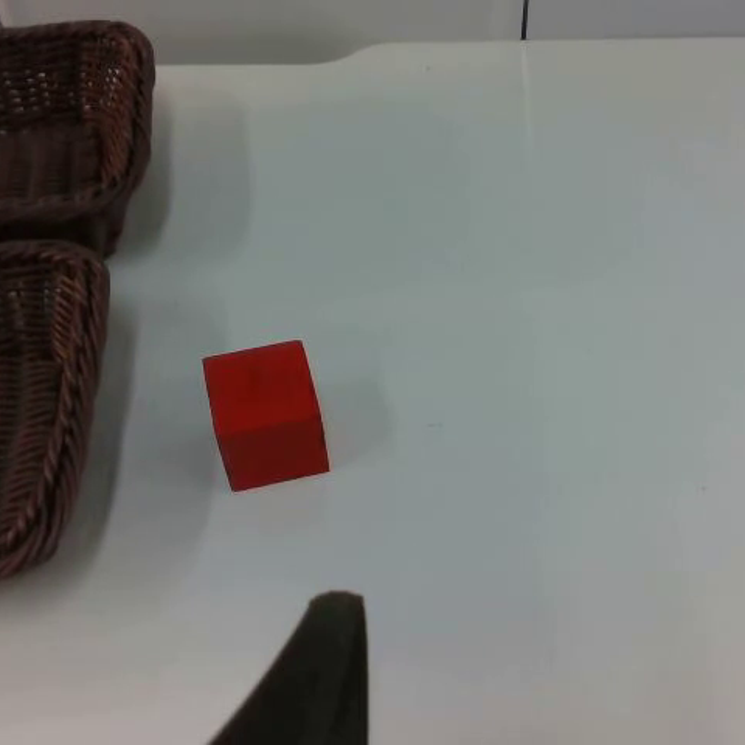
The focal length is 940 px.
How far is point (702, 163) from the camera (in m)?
0.622
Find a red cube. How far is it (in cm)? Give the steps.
Location: (261, 391)
Edge pixels: (253, 349), (279, 480)
Size in pixels = √((279 - 253)² + (480 - 349)²) = 134 px
Actual size ≈ 6.5 cm
Distance from the camera = focal length · actual size / size in pixels = 940 · 6.5 / 134 = 45.6 cm
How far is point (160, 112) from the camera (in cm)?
67.2
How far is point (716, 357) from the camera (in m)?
0.514
